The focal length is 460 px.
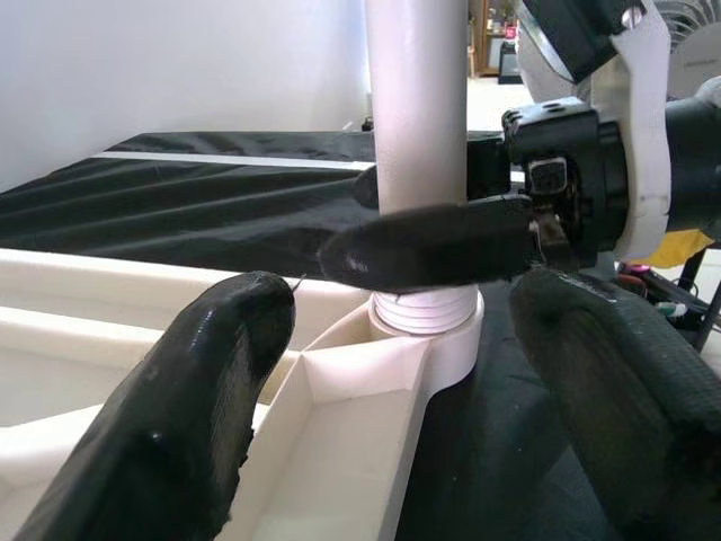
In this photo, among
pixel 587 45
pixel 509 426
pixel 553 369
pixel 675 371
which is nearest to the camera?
pixel 675 371

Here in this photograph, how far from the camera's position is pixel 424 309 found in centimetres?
20.4

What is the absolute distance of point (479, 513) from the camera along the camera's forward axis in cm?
18.3

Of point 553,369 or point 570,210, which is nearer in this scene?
point 553,369

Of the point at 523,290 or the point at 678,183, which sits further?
the point at 678,183

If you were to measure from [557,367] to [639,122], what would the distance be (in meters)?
0.098

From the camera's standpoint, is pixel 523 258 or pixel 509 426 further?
pixel 509 426

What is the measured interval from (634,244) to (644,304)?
0.330 ft

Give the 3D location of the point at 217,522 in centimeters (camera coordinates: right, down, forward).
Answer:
(-2.1, 3.7, 6.4)

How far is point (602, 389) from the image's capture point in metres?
0.067

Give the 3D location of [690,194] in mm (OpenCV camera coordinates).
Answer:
(105, -23, 143)

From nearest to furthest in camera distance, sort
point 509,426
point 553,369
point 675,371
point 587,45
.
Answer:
1. point 675,371
2. point 553,369
3. point 587,45
4. point 509,426

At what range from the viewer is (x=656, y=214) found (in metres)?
0.147

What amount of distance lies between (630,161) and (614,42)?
37mm

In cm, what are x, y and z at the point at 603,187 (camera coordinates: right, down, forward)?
(7.9, -2.6, 14.8)

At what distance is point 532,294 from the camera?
0.089 meters

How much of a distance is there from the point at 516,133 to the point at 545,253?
45 millimetres

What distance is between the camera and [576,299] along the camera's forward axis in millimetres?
77

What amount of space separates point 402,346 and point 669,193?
11.8 cm

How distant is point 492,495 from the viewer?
0.621ft

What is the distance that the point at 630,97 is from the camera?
13.5 centimetres

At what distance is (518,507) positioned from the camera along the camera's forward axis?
183 mm

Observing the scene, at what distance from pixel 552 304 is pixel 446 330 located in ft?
0.439
